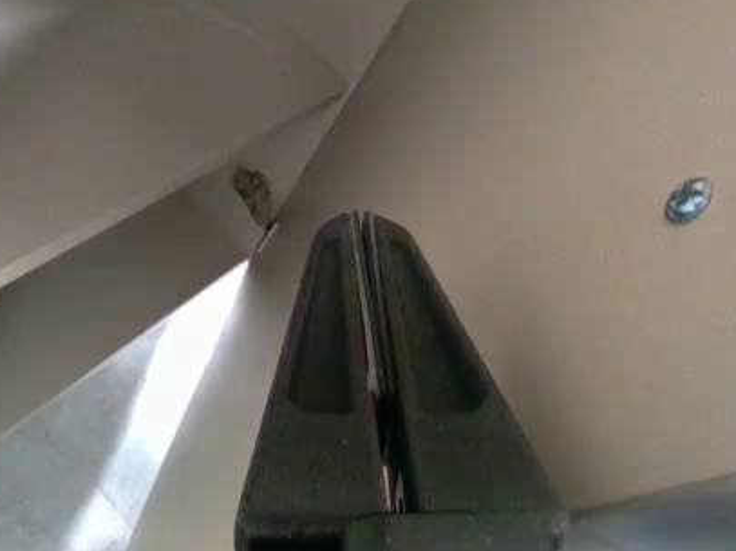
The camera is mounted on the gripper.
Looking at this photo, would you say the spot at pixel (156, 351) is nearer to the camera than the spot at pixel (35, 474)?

no

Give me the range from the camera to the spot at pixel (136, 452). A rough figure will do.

26 in

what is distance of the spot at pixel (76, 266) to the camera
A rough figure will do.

23 in

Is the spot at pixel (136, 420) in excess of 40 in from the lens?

no

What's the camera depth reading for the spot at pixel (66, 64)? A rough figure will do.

14 in

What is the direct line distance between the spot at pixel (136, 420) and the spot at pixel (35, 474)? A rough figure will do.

5 in

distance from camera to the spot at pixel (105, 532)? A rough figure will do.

24 in

